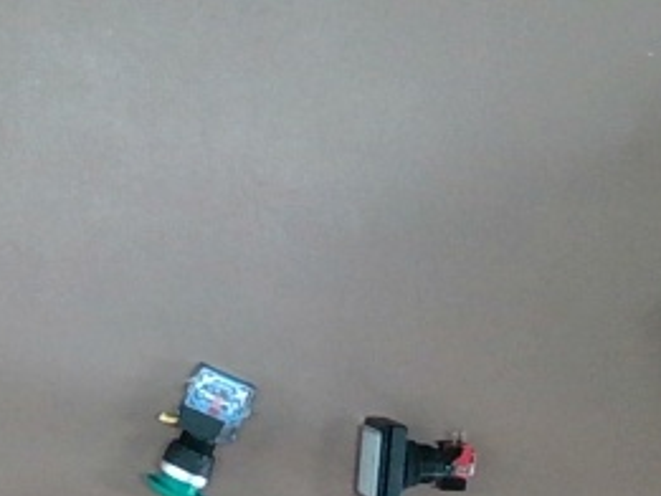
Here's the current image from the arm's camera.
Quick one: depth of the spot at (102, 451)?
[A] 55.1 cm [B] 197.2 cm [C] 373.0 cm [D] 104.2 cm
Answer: [A] 55.1 cm
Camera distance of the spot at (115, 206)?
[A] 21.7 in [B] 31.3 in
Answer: [A] 21.7 in
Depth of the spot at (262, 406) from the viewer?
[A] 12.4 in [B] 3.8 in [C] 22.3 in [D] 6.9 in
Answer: [C] 22.3 in
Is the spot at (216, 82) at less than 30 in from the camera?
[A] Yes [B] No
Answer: [A] Yes
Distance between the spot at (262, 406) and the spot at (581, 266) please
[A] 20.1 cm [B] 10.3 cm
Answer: [A] 20.1 cm
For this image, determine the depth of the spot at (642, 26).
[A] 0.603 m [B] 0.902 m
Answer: [A] 0.603 m
